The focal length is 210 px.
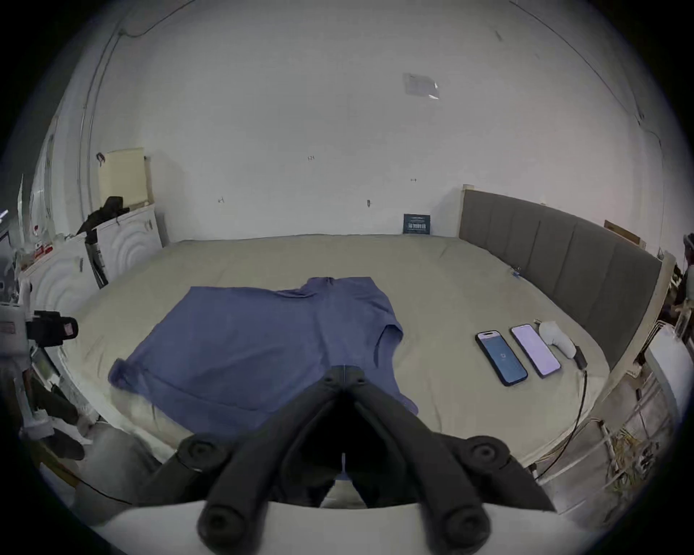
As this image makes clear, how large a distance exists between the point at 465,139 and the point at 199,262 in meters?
1.679

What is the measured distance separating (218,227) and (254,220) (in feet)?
0.987

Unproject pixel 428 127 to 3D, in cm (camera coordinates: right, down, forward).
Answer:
(49.5, -91.1, 96.7)

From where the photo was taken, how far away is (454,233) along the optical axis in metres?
1.239

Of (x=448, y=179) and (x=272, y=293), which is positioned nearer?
(x=272, y=293)

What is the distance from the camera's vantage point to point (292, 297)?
0.556 metres

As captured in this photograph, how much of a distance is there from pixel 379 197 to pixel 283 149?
0.659 meters

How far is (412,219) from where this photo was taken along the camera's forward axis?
1229mm

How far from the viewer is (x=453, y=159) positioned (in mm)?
1043

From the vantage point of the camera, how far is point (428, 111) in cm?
91.8

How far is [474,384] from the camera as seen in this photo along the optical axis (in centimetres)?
29.8

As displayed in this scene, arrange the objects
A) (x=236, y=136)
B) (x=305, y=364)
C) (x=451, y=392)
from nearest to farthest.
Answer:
(x=451, y=392)
(x=305, y=364)
(x=236, y=136)

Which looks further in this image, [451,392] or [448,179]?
[448,179]

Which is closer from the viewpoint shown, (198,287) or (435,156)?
(198,287)

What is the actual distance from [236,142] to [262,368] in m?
1.331

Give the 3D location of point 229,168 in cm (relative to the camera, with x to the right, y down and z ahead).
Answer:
(-76.2, -71.0, 107.2)

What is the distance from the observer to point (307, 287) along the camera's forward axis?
23.06 inches

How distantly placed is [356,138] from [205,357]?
1.240m

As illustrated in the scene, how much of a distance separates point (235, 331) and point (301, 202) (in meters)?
0.962

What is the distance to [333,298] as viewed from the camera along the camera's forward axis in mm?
554

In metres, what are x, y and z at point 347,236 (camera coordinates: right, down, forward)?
(0.002, -0.240, 1.164)

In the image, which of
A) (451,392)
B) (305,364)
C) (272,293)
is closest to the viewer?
(451,392)

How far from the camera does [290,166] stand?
3.576ft
